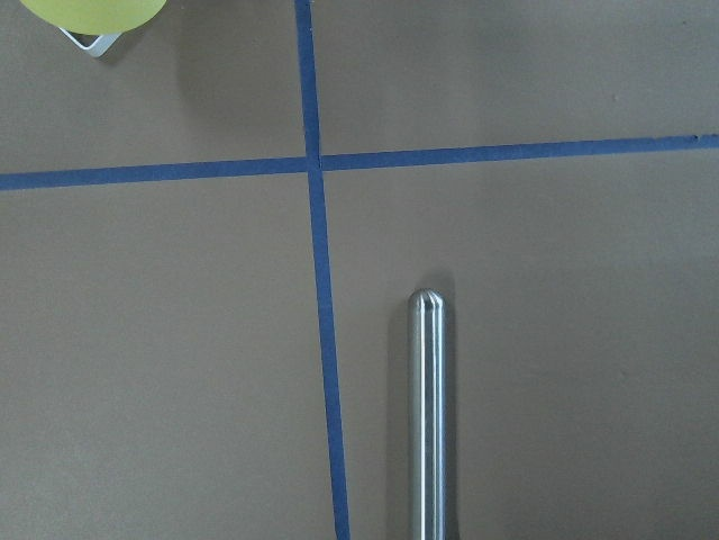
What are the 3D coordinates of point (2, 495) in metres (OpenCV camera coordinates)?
(-0.231, 0.144, 0.335)

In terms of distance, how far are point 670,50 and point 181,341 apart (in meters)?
0.381

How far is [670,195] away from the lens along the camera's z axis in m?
0.361

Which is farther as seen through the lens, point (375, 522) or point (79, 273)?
point (375, 522)

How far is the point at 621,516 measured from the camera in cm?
37.6

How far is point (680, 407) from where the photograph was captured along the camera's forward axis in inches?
14.71

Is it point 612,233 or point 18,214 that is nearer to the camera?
point 18,214

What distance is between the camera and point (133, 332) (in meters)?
0.335

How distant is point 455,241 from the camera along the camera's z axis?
1.148 feet

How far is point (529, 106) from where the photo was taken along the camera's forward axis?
34.7 cm

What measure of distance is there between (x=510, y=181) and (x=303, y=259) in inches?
5.80

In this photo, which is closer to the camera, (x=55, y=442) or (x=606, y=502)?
(x=55, y=442)

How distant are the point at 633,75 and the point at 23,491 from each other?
0.488 meters

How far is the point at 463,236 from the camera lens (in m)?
0.350

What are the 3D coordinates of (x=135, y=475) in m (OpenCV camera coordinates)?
(-0.147, 0.132, 0.342)

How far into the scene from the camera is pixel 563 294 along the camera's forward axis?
1.179 feet

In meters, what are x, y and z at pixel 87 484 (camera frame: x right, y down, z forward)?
(-0.178, 0.138, 0.340)

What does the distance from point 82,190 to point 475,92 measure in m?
0.259

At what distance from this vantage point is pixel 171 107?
0.327 meters

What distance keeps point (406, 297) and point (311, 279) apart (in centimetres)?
6.4

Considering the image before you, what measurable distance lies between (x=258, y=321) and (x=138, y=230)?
0.312 ft
